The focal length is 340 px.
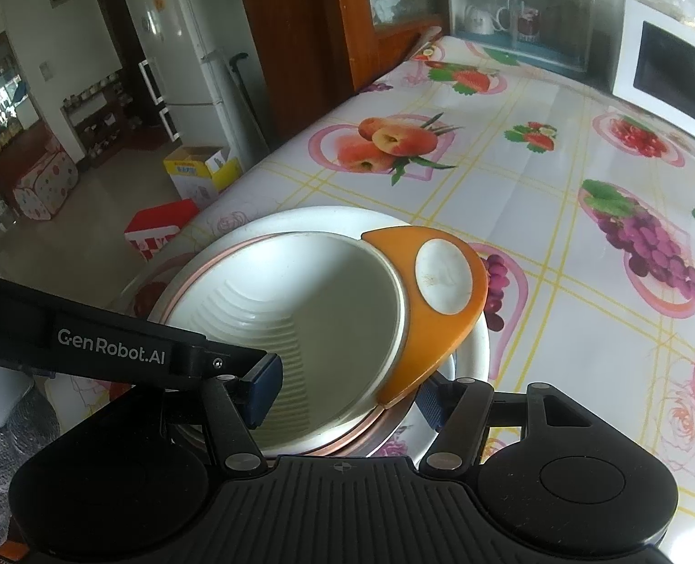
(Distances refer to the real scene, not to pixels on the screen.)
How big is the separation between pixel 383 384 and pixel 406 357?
1.1 centimetres

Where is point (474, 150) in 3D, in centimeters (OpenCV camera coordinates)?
(14.9, -15.5, 36.1)

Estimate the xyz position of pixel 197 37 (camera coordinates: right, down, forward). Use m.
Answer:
(-0.514, -0.848, 0.869)

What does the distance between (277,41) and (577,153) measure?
0.62 meters

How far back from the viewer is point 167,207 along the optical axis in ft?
3.90

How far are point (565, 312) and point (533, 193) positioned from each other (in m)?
0.14

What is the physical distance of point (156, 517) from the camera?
0.124 feet

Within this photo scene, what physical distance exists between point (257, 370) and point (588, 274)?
0.878 ft

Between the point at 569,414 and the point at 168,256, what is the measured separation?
34.6 centimetres

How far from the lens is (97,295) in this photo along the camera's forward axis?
1.43 metres

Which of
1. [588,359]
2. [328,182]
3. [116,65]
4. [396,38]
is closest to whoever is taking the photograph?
[588,359]

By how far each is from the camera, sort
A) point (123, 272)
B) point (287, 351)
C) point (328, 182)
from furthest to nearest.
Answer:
point (123, 272), point (328, 182), point (287, 351)

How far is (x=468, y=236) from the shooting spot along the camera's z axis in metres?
0.28

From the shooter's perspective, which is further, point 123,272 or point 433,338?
point 123,272

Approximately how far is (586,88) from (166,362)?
0.80 meters

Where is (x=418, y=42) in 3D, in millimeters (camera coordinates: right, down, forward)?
(155, -522, 599)

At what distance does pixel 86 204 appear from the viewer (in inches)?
83.21

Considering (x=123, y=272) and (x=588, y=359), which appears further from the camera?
(x=123, y=272)

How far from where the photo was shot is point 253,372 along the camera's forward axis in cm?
10.4

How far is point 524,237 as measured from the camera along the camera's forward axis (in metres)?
0.27

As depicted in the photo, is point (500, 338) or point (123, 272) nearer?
point (500, 338)

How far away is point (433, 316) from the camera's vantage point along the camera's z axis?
0.12 meters

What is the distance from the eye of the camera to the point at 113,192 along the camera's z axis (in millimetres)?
2093
